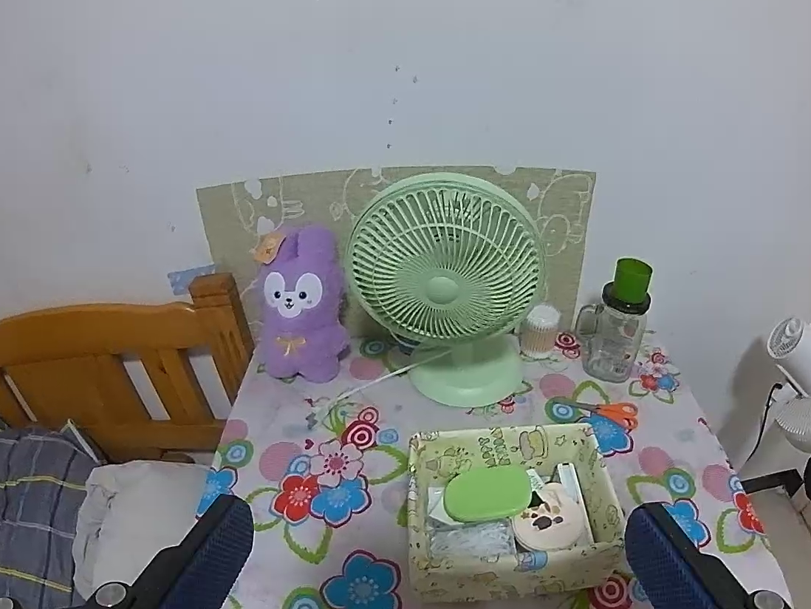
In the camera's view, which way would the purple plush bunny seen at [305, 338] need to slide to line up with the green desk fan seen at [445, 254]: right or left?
Right.

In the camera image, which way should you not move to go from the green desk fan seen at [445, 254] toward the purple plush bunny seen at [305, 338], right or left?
Right.

